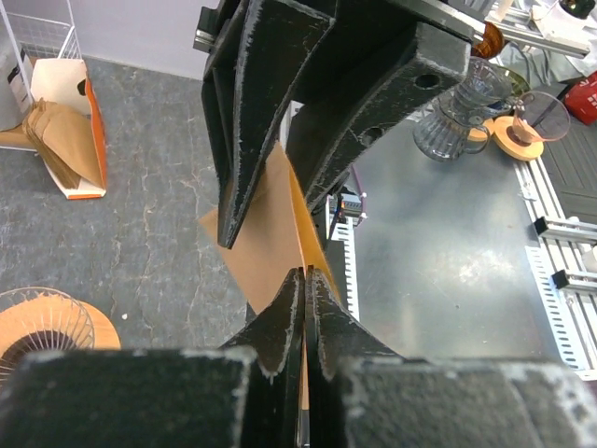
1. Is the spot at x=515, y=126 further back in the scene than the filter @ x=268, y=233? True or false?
True.
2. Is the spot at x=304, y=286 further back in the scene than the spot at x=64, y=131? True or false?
False.
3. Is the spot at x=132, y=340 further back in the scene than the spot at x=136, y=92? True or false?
False.
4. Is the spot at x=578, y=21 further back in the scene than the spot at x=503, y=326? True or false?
True.
